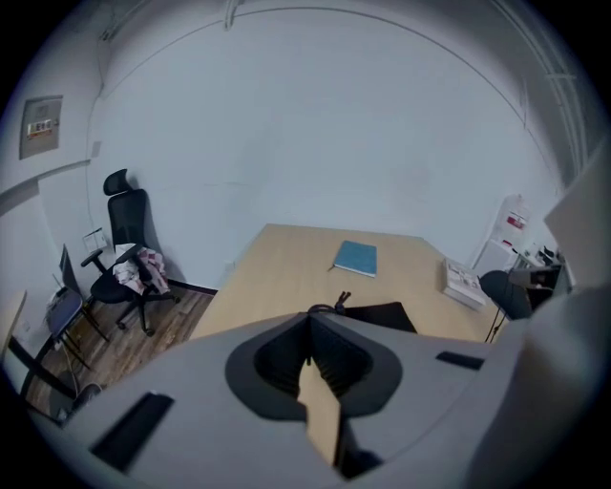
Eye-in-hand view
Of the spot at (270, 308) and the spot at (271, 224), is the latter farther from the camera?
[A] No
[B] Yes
[B] Yes
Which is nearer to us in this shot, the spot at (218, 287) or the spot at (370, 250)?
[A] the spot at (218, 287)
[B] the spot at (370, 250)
[B] the spot at (370, 250)
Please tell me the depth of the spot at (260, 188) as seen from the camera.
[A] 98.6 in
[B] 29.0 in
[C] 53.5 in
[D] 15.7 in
[B] 29.0 in
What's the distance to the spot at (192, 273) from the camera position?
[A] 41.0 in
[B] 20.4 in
[A] 41.0 in
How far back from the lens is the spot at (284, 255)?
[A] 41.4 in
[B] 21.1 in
[B] 21.1 in
